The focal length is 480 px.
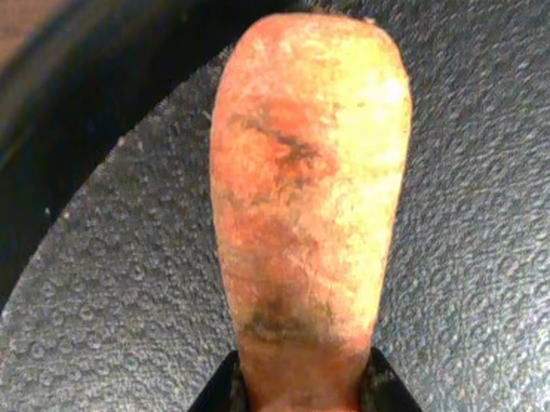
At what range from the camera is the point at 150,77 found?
0.09 m

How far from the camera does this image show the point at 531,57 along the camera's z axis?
8.8 centimetres

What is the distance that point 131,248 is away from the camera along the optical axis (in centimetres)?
10.3

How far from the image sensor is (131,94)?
0.09m

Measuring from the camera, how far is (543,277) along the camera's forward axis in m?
0.10

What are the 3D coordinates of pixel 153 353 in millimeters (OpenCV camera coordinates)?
(-26, 32, 108)

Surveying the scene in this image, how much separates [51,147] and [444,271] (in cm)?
7.9

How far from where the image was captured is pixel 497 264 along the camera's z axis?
0.314 feet

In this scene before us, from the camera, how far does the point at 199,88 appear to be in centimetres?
9.2

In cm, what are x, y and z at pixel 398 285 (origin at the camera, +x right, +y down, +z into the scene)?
(2.6, 1.7, 9.9)

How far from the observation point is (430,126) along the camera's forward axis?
0.302 ft

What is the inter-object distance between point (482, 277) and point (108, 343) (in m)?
0.08

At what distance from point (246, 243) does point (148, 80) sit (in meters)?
0.04

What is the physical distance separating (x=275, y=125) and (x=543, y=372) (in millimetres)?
81

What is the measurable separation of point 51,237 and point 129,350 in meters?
0.03

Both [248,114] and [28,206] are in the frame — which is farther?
[28,206]

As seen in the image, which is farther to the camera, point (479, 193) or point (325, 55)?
point (479, 193)

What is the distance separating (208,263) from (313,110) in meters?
0.05

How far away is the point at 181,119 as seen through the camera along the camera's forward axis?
0.10 meters

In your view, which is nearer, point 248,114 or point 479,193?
point 248,114

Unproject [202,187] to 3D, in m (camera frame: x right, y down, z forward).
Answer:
(-0.014, -0.004, 0.098)
